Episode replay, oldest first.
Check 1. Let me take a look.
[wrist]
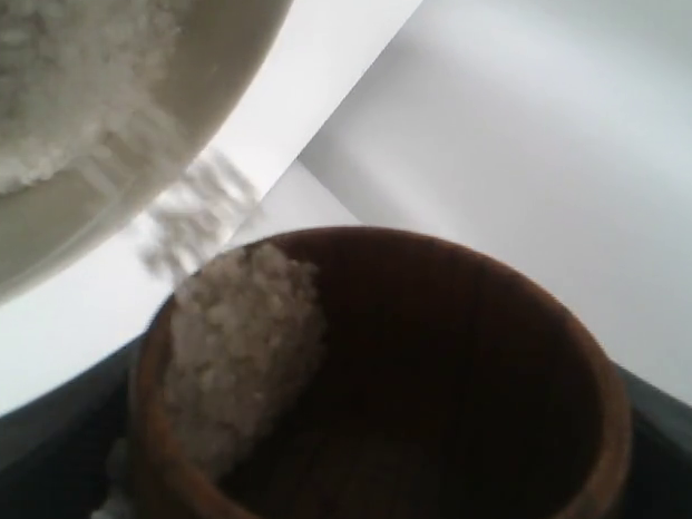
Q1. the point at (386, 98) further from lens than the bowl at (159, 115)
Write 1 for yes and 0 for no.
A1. 1

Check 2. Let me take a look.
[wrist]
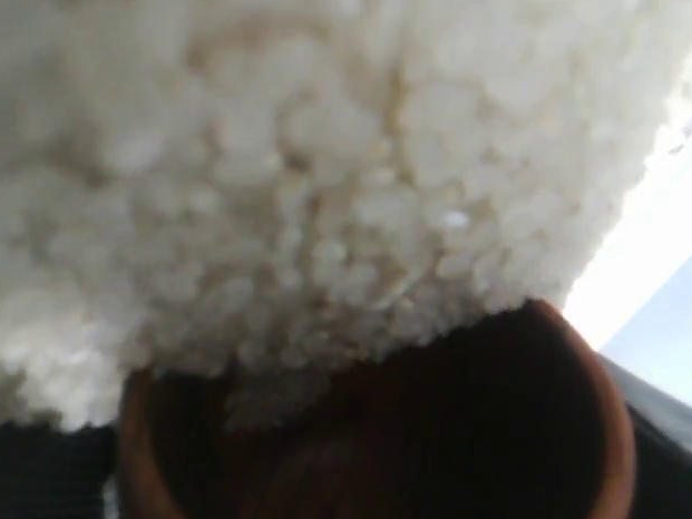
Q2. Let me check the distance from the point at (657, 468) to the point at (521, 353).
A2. 0.031 m

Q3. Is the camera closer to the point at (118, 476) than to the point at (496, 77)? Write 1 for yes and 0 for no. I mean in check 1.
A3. 1

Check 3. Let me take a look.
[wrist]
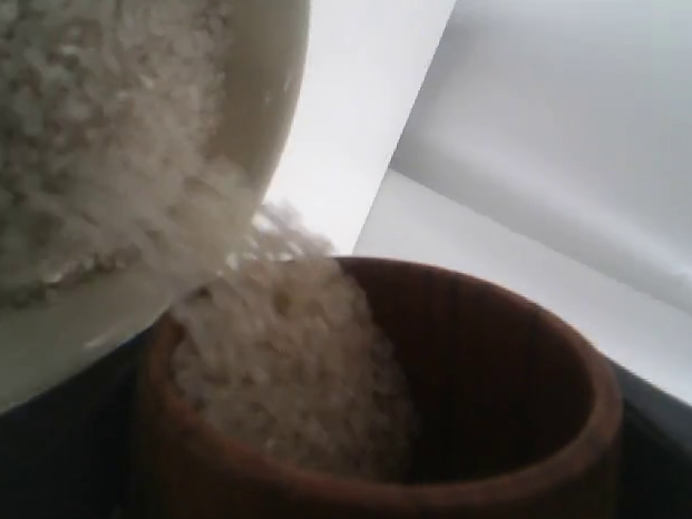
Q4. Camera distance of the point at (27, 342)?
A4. 0.110 m

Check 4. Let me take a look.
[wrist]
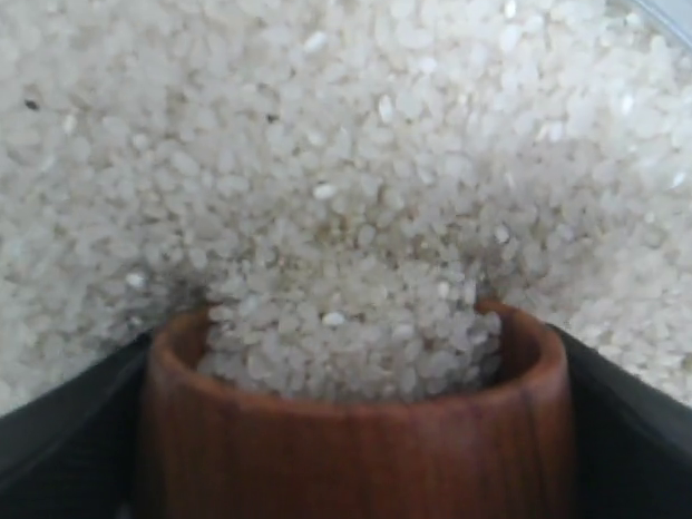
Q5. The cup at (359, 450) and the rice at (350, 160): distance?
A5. 0.060 m

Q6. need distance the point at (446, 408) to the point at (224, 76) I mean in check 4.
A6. 0.074 m

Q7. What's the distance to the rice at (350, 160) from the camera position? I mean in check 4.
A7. 0.111 m

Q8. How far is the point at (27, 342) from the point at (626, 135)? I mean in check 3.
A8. 0.360 m

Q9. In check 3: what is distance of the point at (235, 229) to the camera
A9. 0.142 m

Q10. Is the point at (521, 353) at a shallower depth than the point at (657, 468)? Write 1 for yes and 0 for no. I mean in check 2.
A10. 0

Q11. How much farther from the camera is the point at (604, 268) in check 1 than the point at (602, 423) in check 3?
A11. 0.298 m

